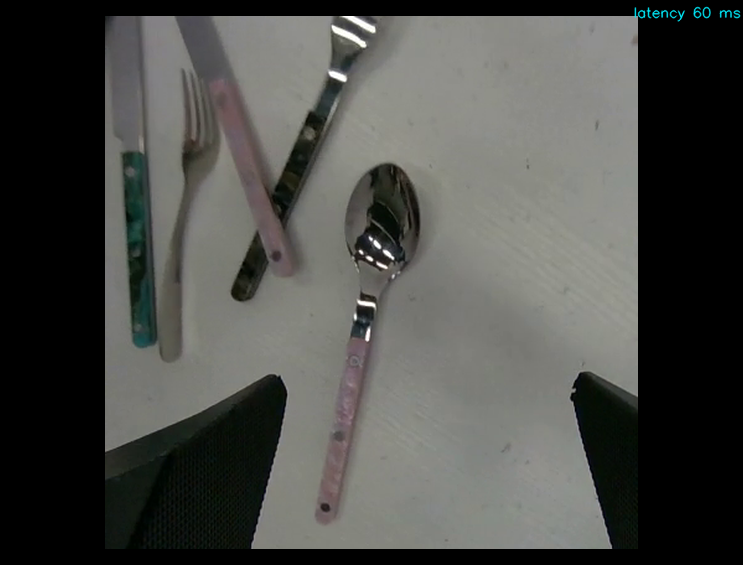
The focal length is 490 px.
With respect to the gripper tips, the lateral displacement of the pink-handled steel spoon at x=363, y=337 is 1.6 inches left.
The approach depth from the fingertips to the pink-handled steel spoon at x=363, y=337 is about 3.4 inches.
